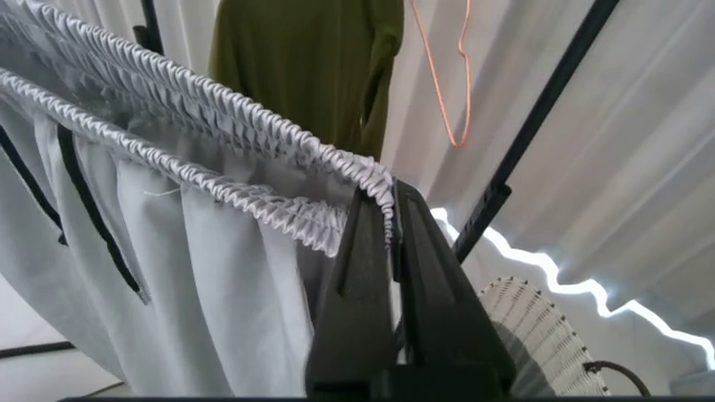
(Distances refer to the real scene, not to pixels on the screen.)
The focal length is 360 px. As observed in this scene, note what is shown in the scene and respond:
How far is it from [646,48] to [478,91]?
41.8 centimetres

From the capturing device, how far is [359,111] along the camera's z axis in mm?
677

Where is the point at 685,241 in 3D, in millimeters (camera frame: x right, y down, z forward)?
(1004, 127, 1089)

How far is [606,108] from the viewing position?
100.3cm

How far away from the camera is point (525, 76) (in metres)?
1.050

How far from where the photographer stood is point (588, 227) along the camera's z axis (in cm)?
123.9

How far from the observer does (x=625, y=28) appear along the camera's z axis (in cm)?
87.8

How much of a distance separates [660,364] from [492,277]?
627mm

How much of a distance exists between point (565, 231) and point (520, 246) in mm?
179

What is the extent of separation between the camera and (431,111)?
1282mm

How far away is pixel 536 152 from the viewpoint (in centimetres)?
117.5

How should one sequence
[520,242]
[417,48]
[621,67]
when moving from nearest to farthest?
[621,67] → [417,48] → [520,242]

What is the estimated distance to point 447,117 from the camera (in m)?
1.256

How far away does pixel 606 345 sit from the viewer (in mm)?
1259

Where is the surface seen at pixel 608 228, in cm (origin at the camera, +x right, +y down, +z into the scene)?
(84.1, 9.3, 119.3)

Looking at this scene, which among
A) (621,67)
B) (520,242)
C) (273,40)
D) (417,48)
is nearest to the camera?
(273,40)

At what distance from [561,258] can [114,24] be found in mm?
2194

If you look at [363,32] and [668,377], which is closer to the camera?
[363,32]

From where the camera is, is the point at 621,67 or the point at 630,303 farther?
the point at 630,303

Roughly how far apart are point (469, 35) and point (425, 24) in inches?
5.51

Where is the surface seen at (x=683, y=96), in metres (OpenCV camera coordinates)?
(0.825, -0.260, 0.902)

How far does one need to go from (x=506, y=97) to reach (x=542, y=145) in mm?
196

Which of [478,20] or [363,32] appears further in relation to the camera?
[478,20]
